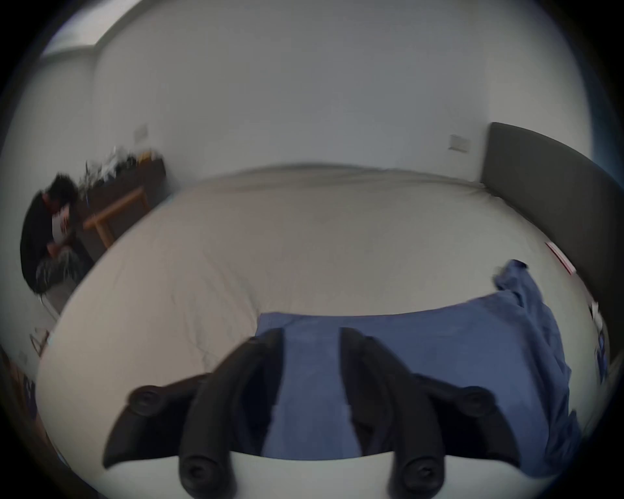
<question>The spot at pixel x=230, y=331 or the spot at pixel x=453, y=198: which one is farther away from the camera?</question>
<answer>the spot at pixel x=453, y=198</answer>
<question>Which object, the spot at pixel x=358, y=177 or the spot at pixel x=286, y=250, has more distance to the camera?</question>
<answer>the spot at pixel x=358, y=177</answer>
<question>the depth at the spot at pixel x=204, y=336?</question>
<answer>0.220m</answer>
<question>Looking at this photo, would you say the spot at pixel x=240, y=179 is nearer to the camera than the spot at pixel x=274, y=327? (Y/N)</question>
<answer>N</answer>
